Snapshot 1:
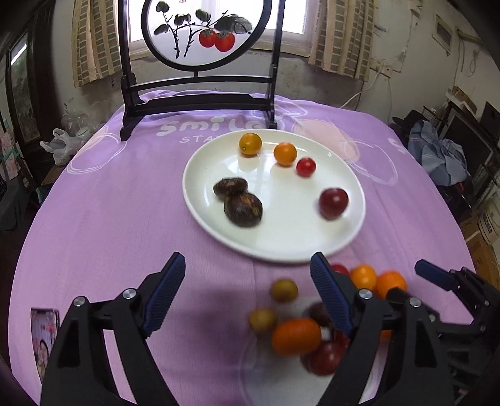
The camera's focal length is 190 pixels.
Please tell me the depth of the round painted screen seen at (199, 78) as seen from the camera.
34.3 cm.
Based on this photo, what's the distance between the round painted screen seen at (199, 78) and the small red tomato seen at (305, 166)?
29.6 cm.
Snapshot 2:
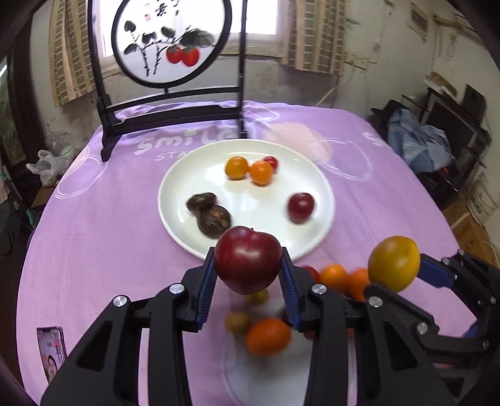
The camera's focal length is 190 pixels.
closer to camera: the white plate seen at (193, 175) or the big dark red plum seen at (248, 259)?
The big dark red plum.
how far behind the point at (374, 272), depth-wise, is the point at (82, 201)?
17.5 cm.
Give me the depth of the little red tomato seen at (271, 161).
31.9 cm.
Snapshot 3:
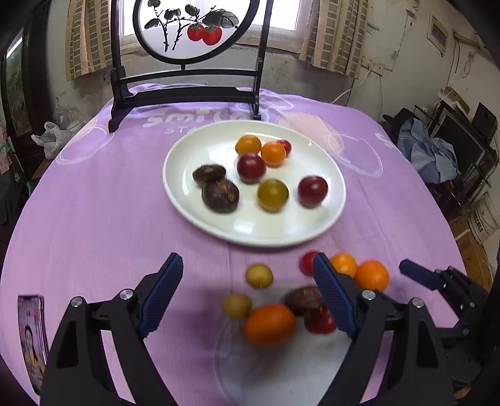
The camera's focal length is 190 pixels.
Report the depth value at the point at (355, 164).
33.4 cm.
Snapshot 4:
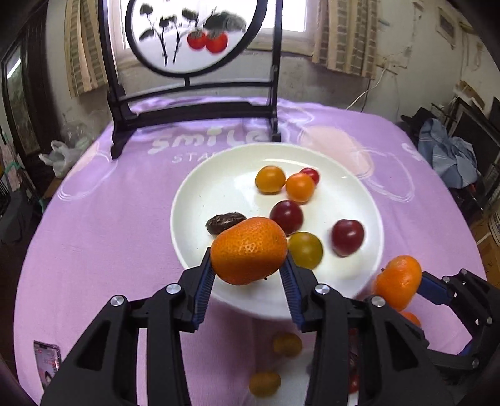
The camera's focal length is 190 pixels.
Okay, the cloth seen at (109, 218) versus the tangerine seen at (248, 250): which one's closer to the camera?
The tangerine.
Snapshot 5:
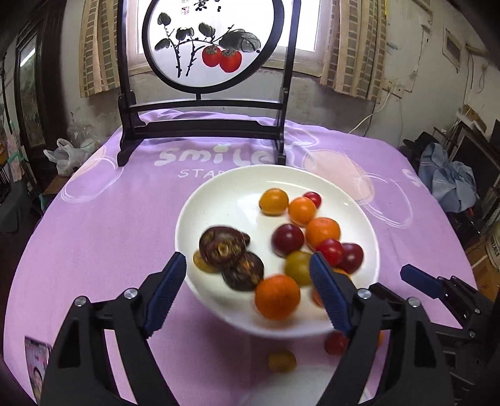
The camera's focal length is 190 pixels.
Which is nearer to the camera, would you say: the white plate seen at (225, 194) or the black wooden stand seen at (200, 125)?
The white plate.
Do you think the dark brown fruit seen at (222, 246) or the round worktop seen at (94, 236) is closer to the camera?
The dark brown fruit.
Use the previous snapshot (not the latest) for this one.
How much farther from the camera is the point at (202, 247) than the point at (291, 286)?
11.3 cm.
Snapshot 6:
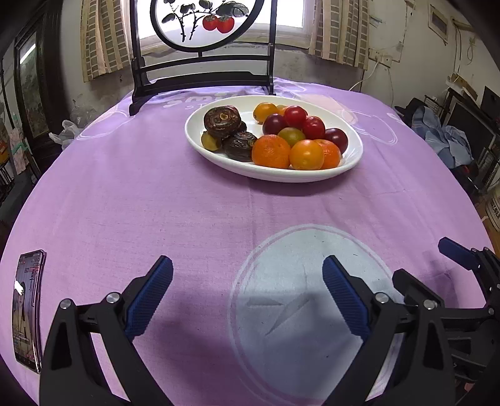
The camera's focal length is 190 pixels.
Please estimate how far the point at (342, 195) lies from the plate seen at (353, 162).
4.1 cm.
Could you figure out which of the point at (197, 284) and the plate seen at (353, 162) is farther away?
The plate seen at (353, 162).
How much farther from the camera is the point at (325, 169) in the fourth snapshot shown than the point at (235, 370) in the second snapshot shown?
13.1 cm.
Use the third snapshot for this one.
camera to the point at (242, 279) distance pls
18.9 cm.
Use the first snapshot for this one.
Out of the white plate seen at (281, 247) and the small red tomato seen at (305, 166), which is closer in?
The white plate.
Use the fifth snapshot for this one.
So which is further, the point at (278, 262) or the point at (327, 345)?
The point at (278, 262).
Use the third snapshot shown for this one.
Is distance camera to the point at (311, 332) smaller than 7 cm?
No.
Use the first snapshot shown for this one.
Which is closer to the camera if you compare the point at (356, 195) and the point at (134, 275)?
The point at (134, 275).
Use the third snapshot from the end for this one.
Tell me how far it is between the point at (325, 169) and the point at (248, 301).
22.0 cm.
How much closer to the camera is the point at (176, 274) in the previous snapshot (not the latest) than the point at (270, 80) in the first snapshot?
25.1 cm.
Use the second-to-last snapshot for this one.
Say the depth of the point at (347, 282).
8.3 cm.
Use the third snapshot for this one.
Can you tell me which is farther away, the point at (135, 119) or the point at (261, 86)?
The point at (261, 86).
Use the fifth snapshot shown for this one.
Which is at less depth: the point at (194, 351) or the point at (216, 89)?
The point at (194, 351).
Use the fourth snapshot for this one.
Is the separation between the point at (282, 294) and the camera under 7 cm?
No.
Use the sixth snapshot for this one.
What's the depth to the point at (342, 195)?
20.4 cm.
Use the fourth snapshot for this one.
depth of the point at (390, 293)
8.7 cm.
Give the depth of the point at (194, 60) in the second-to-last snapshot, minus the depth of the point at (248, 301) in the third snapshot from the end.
12.0 cm.
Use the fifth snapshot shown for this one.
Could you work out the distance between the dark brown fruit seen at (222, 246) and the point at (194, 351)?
11.3 cm.
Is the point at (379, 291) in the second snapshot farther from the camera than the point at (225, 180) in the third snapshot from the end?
No.
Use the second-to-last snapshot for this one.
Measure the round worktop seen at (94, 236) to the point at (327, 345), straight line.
32.8 cm.
